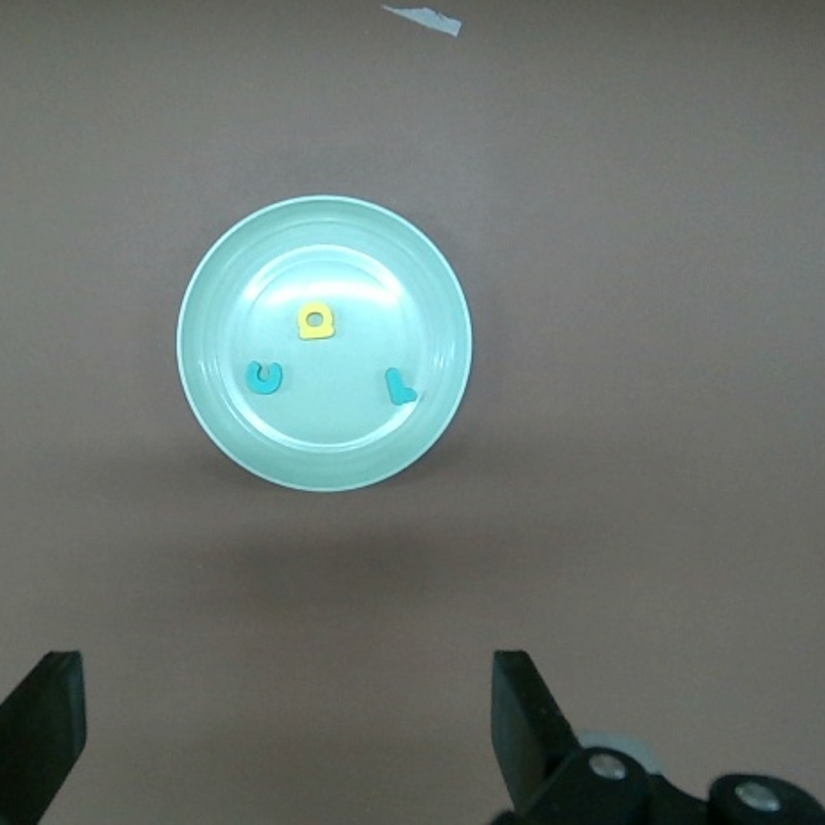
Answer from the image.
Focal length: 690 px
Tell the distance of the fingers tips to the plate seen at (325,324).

33.7 cm

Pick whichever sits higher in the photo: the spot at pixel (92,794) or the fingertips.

the fingertips

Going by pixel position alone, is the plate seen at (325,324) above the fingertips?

yes

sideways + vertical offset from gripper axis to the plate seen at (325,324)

right by 0.4 cm, up by 9.0 cm

